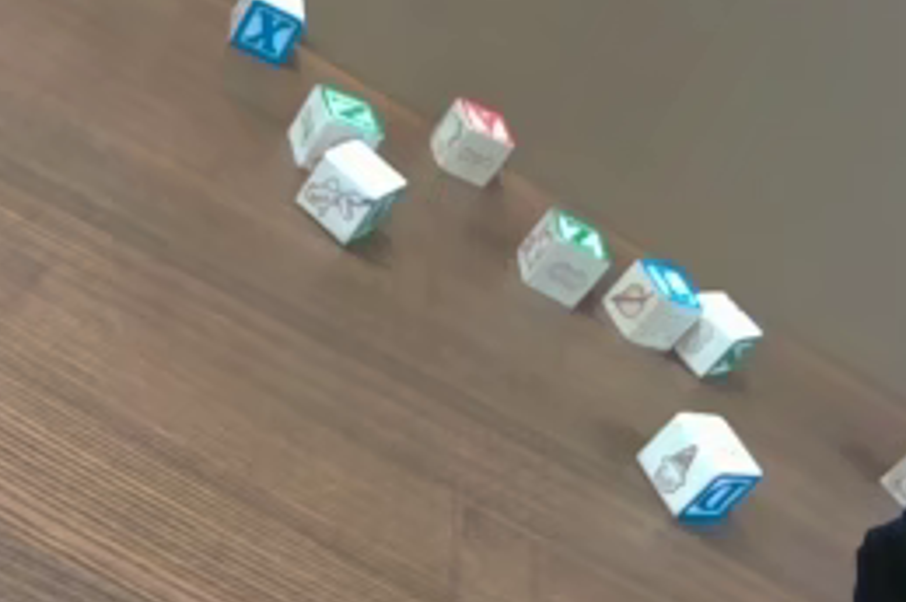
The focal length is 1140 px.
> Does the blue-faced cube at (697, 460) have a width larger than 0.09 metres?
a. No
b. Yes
a
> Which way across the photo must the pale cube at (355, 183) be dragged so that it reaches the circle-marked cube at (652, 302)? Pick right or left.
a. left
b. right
b
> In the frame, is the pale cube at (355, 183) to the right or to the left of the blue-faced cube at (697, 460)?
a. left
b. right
a
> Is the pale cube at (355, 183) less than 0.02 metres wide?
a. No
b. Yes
a
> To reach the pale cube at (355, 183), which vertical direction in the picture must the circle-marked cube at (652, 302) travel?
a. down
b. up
b
